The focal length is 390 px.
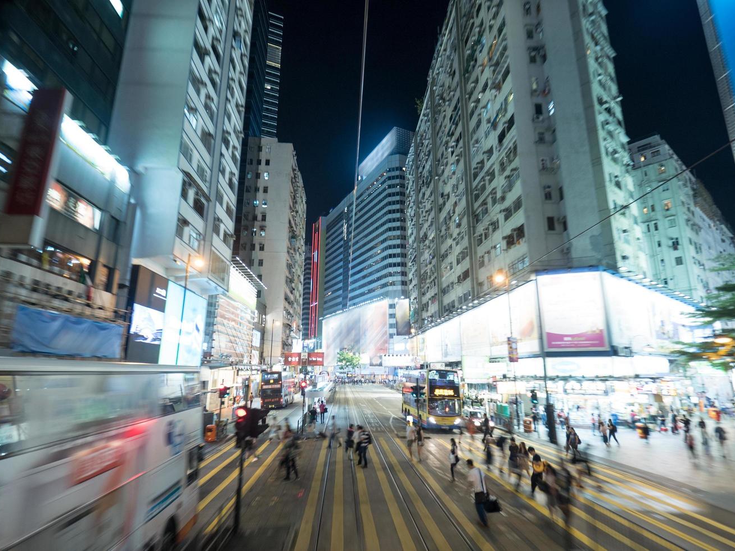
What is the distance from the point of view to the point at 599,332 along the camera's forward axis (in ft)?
85.8

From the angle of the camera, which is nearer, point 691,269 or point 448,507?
point 448,507

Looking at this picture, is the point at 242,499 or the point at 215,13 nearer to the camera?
the point at 242,499

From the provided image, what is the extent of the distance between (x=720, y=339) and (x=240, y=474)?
24050 millimetres

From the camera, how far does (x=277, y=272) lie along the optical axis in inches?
2550

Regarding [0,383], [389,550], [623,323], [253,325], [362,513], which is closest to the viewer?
[0,383]

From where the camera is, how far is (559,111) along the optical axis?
31.9 meters

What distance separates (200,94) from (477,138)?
28746 millimetres

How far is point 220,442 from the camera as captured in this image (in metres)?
22.0

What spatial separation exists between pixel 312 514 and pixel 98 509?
6286 millimetres

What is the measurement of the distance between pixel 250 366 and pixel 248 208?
33.2 m

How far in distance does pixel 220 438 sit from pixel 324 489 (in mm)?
12083

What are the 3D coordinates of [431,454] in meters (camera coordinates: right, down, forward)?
(3.13, 8.74, 18.83)

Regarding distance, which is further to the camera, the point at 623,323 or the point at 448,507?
the point at 623,323

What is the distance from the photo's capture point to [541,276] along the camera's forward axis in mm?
28198

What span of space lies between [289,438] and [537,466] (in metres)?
9.31

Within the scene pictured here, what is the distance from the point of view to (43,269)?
15.8 meters

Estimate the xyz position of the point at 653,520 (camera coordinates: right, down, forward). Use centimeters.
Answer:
(736, 631, 975)

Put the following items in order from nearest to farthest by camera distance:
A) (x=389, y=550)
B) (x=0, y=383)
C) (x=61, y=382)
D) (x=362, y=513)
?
(x=0, y=383) < (x=61, y=382) < (x=389, y=550) < (x=362, y=513)

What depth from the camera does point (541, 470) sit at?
1078cm

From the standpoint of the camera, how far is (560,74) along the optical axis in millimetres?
32594

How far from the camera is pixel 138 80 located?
2355 cm

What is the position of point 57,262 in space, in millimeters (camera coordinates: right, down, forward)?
(-13000, -550, 16555)
